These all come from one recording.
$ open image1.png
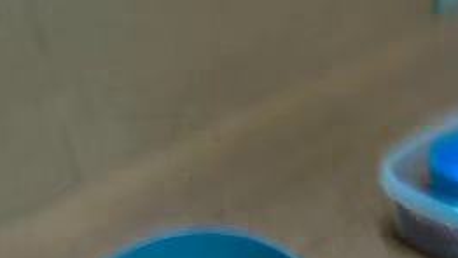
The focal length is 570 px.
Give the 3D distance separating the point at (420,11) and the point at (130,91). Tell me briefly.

About 21.8 inches apart.

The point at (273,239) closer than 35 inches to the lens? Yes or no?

Yes.

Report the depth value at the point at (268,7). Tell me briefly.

Depth: 30.8 inches.

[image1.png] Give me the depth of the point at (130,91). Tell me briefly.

26.6 inches from the camera.

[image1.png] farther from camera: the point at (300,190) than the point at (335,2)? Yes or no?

No.

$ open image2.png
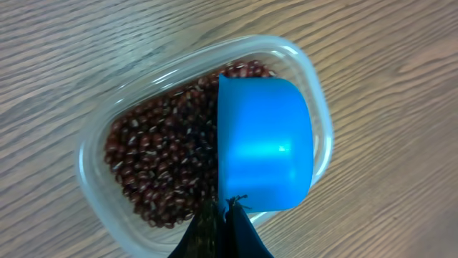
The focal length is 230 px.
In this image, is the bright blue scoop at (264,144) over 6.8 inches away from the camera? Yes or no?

No.

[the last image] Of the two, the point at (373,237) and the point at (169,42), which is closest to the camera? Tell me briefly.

That's the point at (169,42).

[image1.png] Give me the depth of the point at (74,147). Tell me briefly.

I'd say 25.5 inches.

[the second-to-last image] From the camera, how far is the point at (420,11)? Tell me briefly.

Estimated at 39.7 inches.

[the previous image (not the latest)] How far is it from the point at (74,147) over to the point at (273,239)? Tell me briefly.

Close to 9.9 inches.

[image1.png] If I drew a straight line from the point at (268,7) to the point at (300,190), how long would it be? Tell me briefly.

About 10.7 inches.

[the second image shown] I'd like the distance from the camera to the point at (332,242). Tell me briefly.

11.1 inches or so.

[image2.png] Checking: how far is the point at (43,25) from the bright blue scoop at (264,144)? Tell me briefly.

Close to 7.1 inches.

